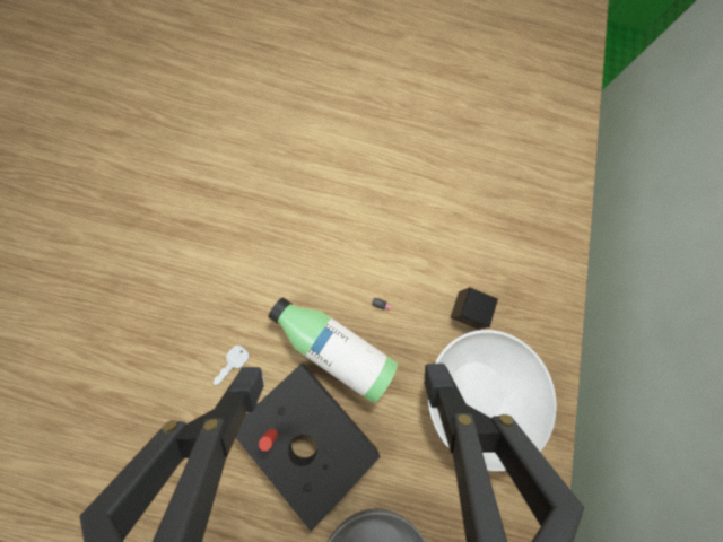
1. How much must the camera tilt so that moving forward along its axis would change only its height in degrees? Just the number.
14
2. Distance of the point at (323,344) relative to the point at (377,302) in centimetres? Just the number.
9.7
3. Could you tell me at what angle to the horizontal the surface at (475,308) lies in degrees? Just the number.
0
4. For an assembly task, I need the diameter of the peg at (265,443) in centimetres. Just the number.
1.3
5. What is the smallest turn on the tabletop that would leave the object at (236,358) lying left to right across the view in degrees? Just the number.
52
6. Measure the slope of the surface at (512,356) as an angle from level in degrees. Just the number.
46
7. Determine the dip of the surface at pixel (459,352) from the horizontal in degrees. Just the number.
42
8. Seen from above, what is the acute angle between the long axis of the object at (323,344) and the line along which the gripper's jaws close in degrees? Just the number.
35
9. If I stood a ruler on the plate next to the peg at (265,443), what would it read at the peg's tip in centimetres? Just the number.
2.8
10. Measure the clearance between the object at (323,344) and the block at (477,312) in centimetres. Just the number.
9.5
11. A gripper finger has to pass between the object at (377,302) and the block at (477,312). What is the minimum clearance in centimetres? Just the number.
7.9
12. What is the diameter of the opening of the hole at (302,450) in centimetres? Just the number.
3.2
